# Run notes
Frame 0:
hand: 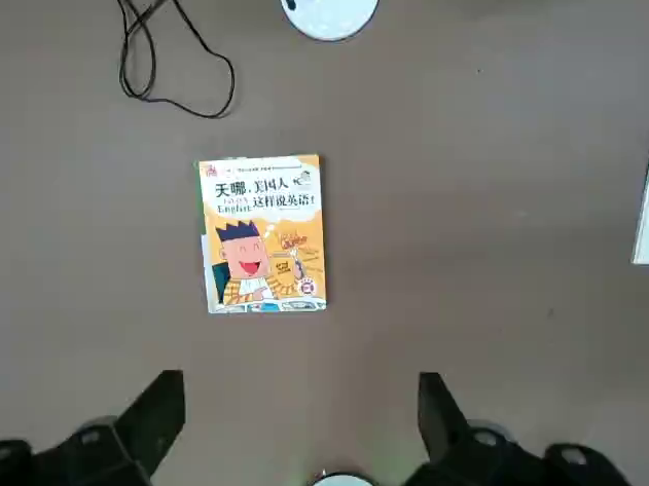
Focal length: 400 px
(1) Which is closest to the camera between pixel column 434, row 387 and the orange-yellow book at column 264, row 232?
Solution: pixel column 434, row 387
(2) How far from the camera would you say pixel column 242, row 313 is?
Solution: 65.1 centimetres
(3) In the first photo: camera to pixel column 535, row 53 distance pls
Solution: 57.6 centimetres
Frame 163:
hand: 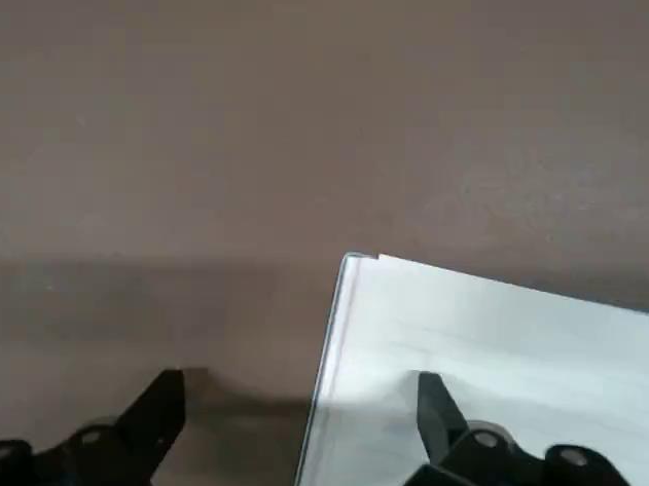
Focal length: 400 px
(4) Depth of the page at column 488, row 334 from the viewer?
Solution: 14.1 centimetres
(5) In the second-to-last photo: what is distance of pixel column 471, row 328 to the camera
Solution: 65.6 centimetres
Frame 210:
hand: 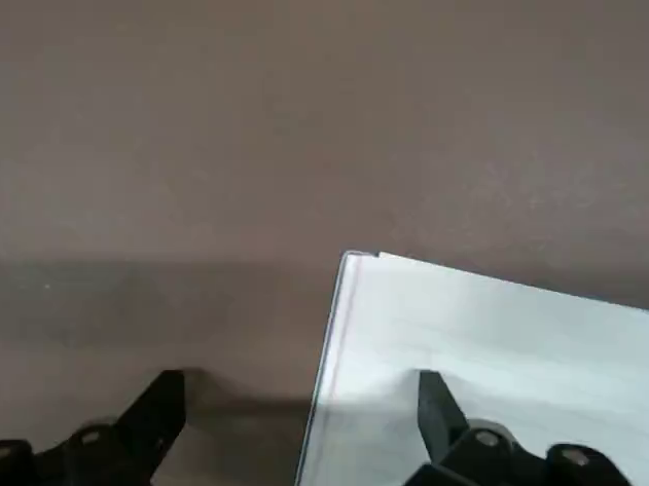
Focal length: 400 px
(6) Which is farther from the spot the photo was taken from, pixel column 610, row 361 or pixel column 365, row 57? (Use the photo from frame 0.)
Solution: pixel column 610, row 361
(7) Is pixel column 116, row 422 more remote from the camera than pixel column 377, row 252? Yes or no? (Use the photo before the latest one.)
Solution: no
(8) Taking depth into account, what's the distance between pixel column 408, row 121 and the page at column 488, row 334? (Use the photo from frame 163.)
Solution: 8.4 centimetres
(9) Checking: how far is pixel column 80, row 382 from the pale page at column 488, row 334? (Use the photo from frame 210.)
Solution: 15.2 centimetres
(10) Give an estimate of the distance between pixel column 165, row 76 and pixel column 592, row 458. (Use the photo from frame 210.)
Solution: 17.7 centimetres
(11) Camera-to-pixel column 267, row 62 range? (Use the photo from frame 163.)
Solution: 15.4 centimetres
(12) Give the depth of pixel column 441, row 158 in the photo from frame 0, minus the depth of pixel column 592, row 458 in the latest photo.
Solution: 51.7 centimetres
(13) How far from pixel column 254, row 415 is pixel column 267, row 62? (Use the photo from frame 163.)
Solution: 13.5 centimetres
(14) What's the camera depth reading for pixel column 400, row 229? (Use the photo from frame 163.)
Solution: 15.1 centimetres
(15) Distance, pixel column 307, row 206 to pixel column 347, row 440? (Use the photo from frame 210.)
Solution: 8.7 centimetres
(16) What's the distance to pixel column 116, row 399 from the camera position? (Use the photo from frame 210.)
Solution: 15.0 centimetres
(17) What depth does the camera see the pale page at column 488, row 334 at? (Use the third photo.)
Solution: 13.9 centimetres
